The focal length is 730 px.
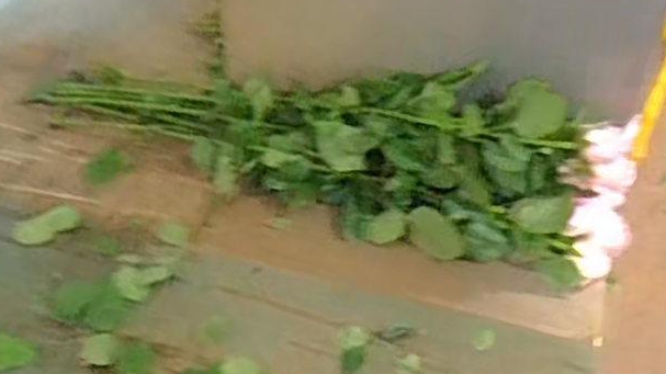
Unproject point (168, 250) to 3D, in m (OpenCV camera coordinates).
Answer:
(-0.175, 0.068, 0.791)

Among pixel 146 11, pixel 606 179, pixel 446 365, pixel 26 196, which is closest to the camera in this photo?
pixel 446 365

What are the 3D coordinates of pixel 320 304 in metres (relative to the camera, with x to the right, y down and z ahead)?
(-0.012, 0.119, 0.737)

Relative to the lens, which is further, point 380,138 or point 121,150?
point 121,150

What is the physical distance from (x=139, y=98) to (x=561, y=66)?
20.68 inches

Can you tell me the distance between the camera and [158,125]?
3.042 feet

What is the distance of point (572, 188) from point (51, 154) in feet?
2.052

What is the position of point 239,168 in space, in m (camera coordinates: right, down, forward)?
(-0.108, -0.021, 0.857)

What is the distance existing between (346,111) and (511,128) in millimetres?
190

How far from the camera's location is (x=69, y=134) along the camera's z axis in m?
0.939

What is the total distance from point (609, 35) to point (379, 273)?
1.216 ft

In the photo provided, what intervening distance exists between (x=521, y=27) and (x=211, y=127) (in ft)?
1.283

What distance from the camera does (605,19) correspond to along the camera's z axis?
79.1 centimetres

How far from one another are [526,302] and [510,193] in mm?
125

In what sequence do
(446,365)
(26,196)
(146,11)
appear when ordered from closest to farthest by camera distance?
(446,365) → (26,196) → (146,11)

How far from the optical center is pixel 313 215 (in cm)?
83.8

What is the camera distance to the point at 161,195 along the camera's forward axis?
0.862 m

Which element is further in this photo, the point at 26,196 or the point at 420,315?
the point at 26,196

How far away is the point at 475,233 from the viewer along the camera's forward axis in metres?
0.790

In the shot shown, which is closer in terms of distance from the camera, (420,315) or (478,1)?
(420,315)

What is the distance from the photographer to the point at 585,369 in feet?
2.253

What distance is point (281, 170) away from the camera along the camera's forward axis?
0.852m

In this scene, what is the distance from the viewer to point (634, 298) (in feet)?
5.518
